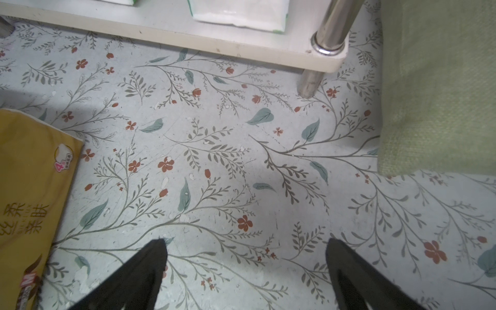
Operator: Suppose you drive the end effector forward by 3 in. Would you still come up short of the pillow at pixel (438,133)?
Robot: Nope.
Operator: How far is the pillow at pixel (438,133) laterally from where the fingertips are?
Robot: Roughly 12.4 cm to the right for the pillow at pixel (438,133).
